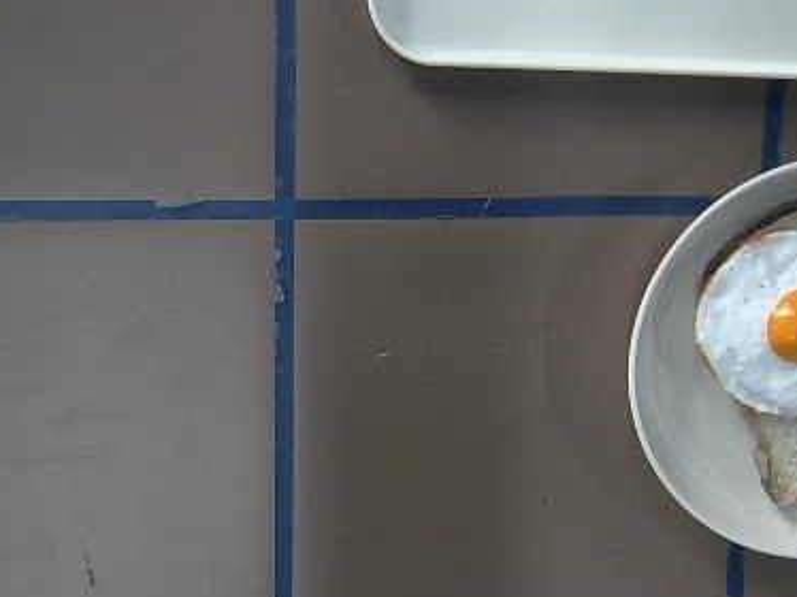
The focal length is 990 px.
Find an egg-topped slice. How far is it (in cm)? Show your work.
Pixel: (791, 318)
Endpoints: (790, 231), (790, 414)
Span in the image = 414 - 231 = 183 px
Real span ≈ 8.9 cm
Distance from the camera = focal length * real span / span in the image = 990 * 8.9 / 183 = 48.1 cm
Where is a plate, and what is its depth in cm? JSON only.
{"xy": [691, 429], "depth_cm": 50.4}
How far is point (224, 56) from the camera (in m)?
0.48
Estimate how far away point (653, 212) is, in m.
0.49
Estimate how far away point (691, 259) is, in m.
0.48
